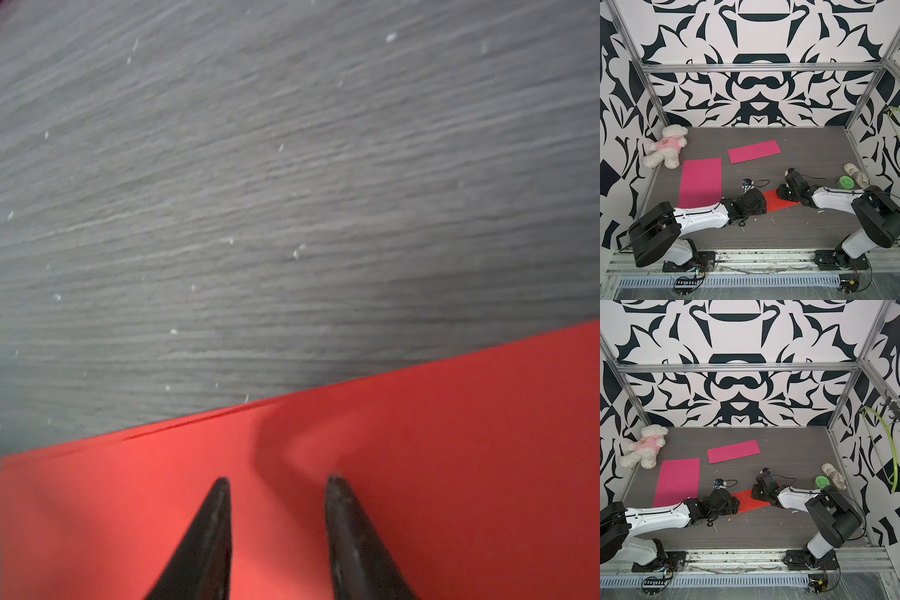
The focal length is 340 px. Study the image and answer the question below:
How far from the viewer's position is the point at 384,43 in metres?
0.093

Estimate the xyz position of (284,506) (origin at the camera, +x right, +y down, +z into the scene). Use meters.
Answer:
(-0.005, 0.058, 0.101)

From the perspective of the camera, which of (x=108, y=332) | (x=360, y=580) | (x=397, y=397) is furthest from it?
(x=108, y=332)

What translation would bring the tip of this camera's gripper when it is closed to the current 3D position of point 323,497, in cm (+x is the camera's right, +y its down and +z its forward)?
(1.0, 0.2, 0.2)

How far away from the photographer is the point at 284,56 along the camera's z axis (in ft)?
0.340

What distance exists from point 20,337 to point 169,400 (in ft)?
0.310

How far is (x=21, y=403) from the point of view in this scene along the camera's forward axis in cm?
15.5

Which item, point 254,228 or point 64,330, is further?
point 64,330

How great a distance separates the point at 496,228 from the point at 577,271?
0.018 m

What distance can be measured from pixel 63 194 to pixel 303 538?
15.8 cm

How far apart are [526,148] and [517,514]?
0.079 metres

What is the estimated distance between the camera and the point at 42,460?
0.147 meters

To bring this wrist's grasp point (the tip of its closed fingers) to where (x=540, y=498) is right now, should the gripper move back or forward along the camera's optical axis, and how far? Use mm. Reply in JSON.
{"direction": "back", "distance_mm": 17}

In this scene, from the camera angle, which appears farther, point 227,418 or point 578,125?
point 227,418

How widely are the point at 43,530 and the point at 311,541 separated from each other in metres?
0.134

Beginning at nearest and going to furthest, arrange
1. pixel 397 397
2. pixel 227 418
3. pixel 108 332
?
1. pixel 397 397
2. pixel 227 418
3. pixel 108 332

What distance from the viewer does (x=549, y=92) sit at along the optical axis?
79 mm

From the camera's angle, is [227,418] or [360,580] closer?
[360,580]

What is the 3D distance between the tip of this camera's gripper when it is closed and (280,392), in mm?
27

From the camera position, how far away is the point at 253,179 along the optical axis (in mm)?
108

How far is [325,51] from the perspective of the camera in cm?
9.9

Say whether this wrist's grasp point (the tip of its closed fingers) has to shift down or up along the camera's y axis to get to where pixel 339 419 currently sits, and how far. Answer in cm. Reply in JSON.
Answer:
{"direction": "up", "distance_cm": 2.0}

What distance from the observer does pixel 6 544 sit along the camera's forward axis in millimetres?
159

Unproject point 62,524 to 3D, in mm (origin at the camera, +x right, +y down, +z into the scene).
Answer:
(-105, 92, 142)

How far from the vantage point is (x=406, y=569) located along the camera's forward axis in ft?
0.289

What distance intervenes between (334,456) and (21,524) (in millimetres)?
165

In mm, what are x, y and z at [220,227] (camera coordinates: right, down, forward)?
(-27, -23, 113)
